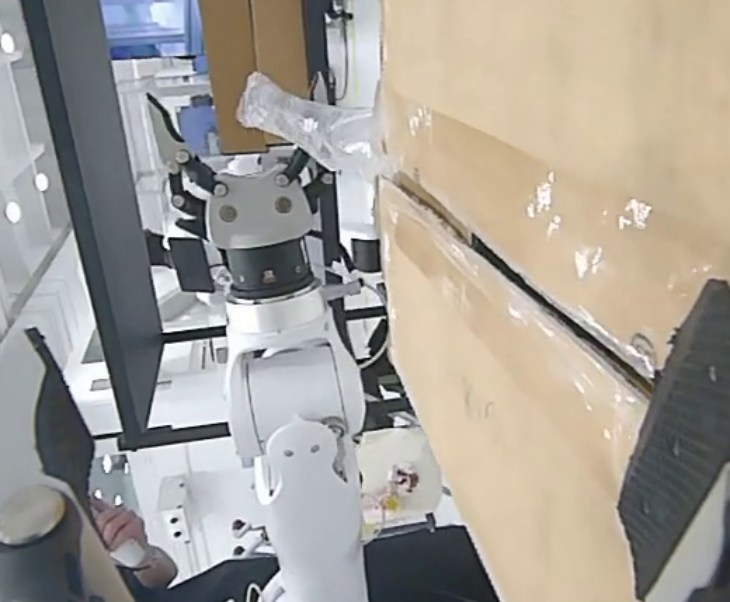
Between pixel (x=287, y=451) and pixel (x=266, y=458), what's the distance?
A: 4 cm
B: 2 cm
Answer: B
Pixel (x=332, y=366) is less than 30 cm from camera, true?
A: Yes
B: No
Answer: B
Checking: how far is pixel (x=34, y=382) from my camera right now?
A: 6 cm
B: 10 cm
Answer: B
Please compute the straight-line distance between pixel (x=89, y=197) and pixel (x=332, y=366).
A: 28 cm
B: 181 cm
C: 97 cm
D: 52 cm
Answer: D
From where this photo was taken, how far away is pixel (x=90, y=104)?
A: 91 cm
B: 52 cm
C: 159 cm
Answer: A
